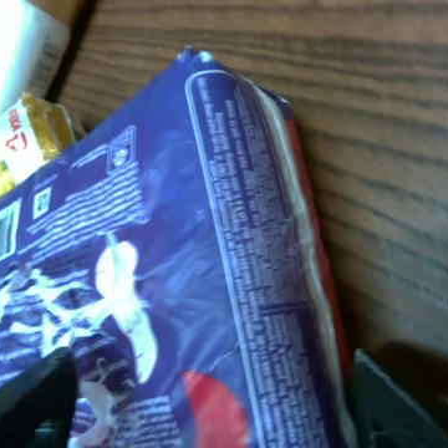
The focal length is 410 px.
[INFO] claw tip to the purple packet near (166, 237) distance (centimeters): 3
